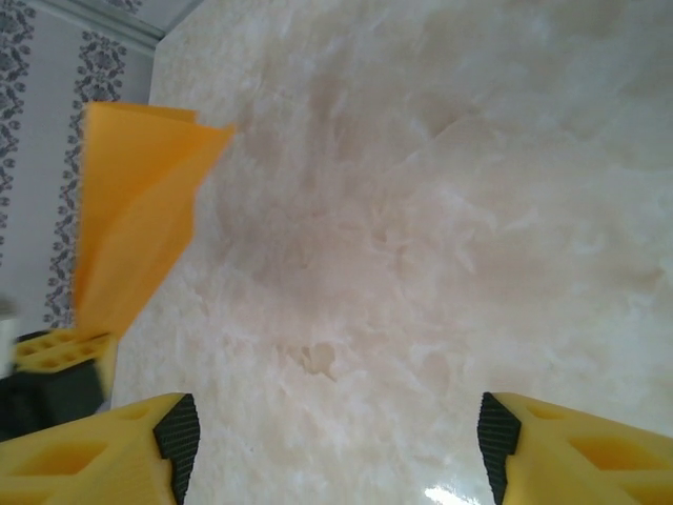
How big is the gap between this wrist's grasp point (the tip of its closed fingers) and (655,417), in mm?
155

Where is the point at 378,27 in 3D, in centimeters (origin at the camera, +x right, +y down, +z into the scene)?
(3.2, -17.4, 31.3)

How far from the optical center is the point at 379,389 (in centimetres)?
27.8

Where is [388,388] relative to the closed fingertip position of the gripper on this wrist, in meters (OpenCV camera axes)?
(0.033, 0.051, 0.178)

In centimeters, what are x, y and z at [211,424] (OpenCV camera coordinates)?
(-13.3, 17.8, 43.7)

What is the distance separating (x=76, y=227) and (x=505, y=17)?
710mm

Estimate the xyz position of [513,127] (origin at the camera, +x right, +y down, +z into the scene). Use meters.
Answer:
(0.098, -0.071, 0.227)

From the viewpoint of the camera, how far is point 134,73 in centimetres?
74.1

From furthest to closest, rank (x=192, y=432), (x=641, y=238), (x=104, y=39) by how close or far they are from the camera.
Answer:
(x=104, y=39) > (x=641, y=238) > (x=192, y=432)

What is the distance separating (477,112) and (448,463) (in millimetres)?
205

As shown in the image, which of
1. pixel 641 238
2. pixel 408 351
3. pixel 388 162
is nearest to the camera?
pixel 641 238

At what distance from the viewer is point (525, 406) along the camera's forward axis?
0.264 ft

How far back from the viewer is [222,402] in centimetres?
42.6

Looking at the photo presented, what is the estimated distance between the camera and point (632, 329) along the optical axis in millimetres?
178

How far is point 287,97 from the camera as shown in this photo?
39.4 centimetres

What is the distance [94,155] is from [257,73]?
26.4 centimetres

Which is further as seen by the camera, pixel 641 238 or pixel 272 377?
pixel 272 377

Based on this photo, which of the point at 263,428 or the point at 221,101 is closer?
the point at 263,428

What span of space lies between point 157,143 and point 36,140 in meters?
0.574

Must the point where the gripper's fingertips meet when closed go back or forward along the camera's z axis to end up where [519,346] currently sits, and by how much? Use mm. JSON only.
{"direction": "forward", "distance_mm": 119}

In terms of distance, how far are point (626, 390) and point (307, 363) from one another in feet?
0.713

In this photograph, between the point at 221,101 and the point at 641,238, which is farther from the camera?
the point at 221,101

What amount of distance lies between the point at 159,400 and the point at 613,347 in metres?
0.187

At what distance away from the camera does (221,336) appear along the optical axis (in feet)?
1.450

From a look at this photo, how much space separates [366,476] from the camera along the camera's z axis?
277 mm

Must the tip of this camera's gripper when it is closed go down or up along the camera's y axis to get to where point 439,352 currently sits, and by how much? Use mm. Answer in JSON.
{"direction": "down", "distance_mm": 22}

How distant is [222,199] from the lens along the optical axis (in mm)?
472
